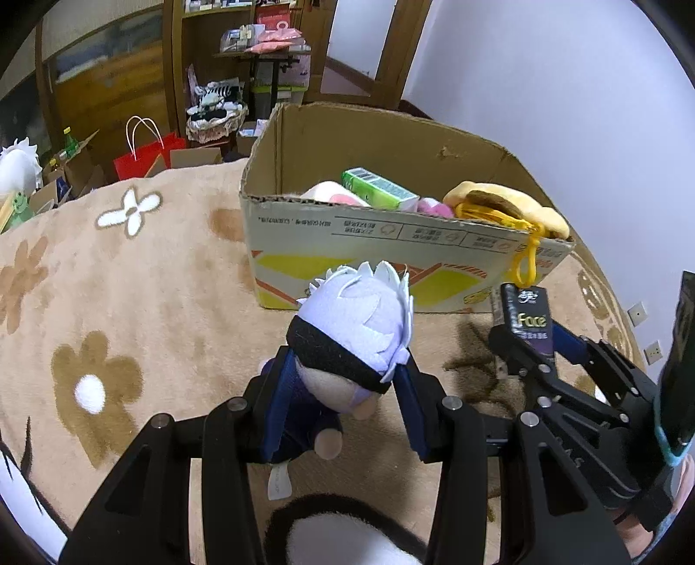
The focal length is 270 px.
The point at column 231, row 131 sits 37 inches from the camera.
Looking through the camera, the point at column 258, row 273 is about 6 inches away.
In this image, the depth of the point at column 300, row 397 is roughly 5 inches.
